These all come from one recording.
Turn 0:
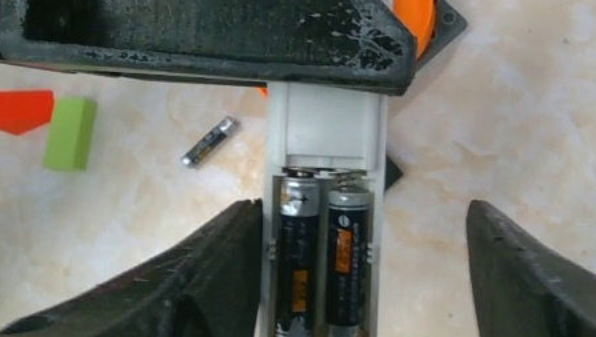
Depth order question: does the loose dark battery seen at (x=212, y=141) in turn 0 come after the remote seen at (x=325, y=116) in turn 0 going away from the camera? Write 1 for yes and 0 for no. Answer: 1
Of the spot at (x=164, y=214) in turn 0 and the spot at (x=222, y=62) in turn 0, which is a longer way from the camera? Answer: The spot at (x=164, y=214) in turn 0
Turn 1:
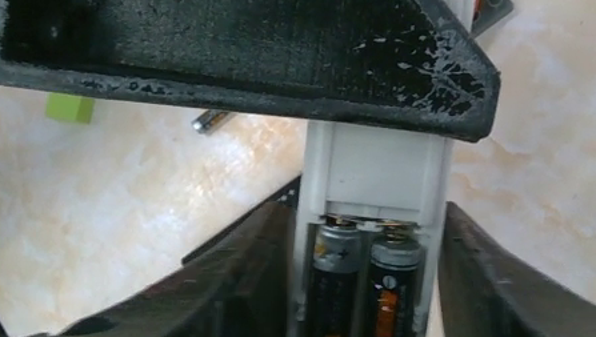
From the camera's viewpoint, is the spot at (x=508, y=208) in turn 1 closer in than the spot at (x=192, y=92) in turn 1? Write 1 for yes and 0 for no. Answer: 0
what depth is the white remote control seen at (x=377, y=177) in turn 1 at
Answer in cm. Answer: About 11.0cm
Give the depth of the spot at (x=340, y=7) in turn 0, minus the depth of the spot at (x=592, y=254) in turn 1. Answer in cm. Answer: -16.5cm
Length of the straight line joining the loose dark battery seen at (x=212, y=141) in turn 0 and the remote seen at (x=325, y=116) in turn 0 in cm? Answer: About 26.3cm
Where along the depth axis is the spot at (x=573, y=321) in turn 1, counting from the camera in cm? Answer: About 7.2cm
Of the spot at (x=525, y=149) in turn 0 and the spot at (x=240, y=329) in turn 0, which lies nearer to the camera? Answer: The spot at (x=240, y=329) in turn 0
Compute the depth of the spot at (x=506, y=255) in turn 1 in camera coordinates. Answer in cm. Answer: About 10.4cm
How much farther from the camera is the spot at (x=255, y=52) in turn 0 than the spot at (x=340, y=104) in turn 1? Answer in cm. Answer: 2.9cm
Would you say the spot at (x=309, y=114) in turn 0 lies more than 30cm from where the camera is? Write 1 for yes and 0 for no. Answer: 0
